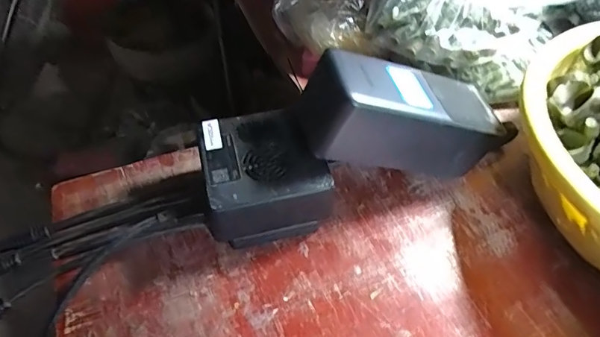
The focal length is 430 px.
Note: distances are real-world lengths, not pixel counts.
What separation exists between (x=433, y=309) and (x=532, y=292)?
0.064 metres

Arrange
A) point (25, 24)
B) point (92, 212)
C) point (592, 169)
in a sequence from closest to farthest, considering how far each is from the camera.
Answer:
point (592, 169), point (92, 212), point (25, 24)

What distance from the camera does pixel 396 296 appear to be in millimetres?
262

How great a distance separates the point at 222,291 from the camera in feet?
0.862

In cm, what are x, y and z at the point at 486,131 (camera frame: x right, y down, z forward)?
(12.2, -2.4, 27.7)

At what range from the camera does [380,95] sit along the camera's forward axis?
0.807 ft

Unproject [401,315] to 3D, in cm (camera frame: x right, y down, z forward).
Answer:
(6.1, 8.8, 25.4)

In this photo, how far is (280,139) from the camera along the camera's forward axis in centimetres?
27.4

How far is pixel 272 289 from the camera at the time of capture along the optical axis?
26.4cm

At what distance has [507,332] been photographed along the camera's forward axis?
0.249 meters

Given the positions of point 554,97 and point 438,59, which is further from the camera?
point 438,59

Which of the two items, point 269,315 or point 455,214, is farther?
point 455,214

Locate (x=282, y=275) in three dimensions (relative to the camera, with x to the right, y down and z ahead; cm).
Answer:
(-1.1, 6.8, 27.0)

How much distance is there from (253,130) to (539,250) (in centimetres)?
20.3

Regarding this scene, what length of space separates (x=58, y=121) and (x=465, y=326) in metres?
1.398

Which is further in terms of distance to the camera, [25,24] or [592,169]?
[25,24]

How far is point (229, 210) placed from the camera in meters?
0.248

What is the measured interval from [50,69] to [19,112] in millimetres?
213

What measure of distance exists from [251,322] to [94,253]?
11.4cm

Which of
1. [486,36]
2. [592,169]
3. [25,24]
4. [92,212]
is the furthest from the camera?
[25,24]

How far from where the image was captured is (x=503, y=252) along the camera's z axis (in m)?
0.280

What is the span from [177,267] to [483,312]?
0.626 feet

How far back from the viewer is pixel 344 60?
0.837ft
